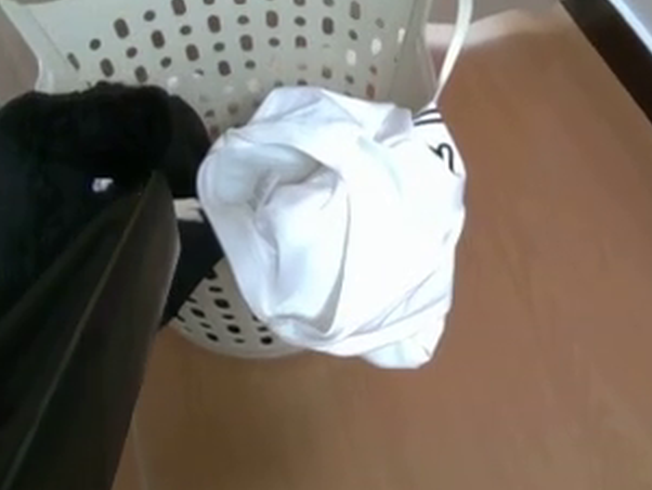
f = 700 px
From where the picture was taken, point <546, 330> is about 34.3 in away.
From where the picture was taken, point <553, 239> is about 37.3 in away.
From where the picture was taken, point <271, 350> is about 32.6 in away.
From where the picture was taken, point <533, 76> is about 44.5 in away.
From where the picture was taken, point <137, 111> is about 23.0 in away.
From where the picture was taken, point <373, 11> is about 31.2 in away.
